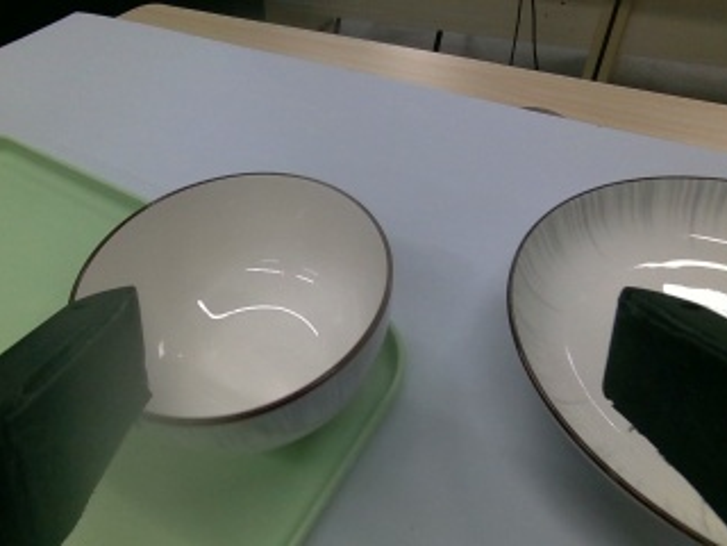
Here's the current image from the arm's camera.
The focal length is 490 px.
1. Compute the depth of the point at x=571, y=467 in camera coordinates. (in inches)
7.3 in
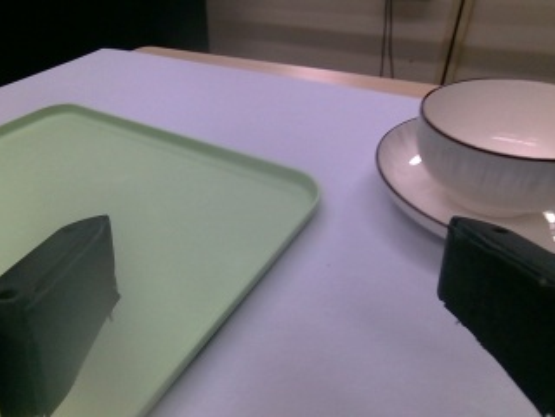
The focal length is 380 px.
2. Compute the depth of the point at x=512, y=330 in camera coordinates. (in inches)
3.1 in
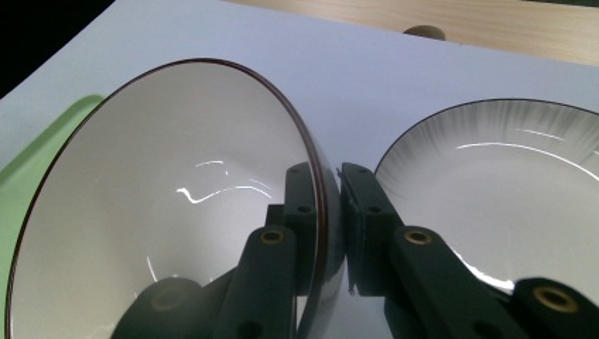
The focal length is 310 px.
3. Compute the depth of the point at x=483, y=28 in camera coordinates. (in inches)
12.7 in
